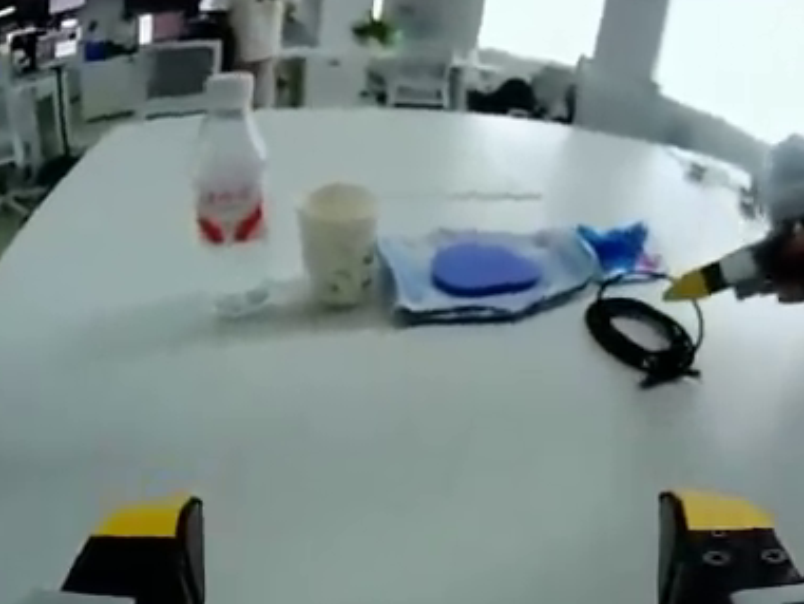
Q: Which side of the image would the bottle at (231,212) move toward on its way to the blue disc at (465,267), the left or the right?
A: right
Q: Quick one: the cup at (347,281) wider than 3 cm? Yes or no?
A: yes
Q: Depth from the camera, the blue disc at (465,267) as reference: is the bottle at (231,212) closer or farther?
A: closer
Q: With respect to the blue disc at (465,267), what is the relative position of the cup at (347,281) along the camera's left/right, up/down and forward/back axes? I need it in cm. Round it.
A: 10 left, 2 down and 7 back
